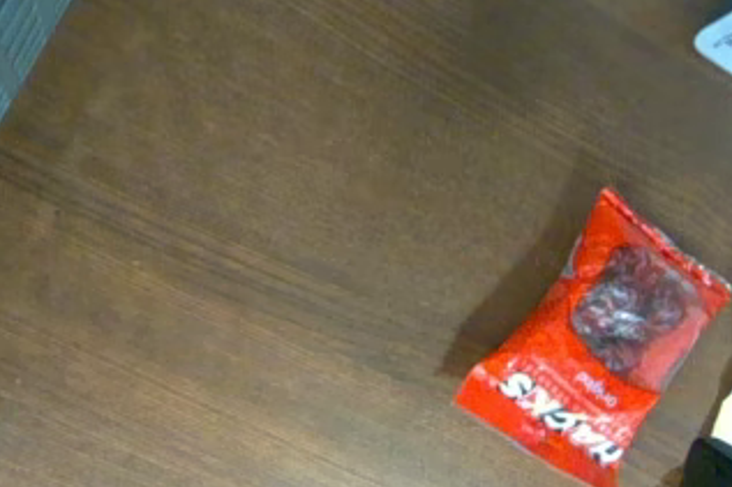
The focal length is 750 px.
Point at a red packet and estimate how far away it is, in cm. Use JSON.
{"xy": [569, 384], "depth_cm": 44.7}
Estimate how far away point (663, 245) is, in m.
0.471
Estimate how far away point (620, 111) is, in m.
0.498
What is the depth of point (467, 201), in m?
0.474
